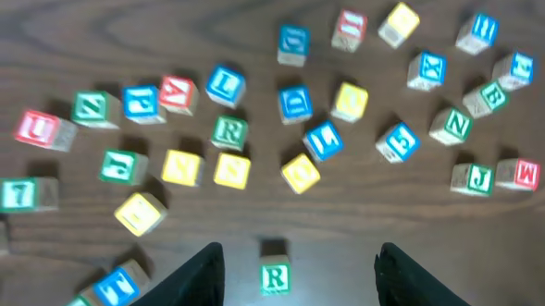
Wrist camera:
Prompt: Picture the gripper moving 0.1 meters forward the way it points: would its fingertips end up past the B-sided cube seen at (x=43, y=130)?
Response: no

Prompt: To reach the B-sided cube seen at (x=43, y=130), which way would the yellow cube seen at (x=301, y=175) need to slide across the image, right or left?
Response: left

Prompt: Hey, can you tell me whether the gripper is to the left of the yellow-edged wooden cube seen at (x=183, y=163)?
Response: no

